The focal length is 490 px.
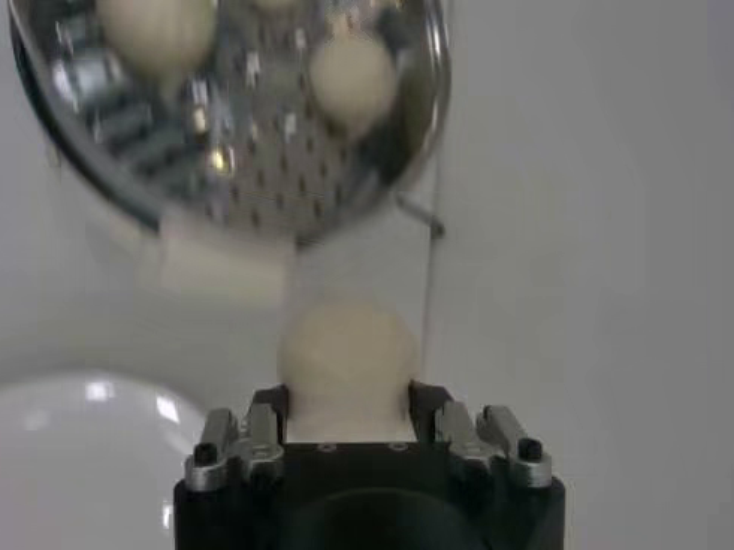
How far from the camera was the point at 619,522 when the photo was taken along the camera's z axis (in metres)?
0.481

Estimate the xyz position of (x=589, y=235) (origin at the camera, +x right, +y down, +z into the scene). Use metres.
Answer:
(0.237, -0.042, 0.547)

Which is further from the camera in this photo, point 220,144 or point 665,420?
point 665,420

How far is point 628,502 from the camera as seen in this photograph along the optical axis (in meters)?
0.483

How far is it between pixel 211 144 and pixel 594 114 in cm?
42.0

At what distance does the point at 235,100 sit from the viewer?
36.9cm

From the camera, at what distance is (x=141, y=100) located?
330 mm

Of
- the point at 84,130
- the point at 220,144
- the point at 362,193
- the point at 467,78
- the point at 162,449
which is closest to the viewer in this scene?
the point at 84,130

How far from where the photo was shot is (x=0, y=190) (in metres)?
0.402

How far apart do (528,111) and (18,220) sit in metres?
0.544

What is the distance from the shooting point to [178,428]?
17.16 inches

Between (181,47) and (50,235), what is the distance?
0.218 m

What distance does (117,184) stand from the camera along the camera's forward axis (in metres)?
0.297

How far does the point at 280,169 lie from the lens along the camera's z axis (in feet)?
1.262

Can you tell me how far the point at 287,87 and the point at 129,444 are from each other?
33.9 centimetres

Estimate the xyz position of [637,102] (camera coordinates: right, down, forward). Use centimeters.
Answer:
(28.3, -18.1, 54.2)

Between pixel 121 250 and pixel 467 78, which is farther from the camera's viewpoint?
pixel 467 78
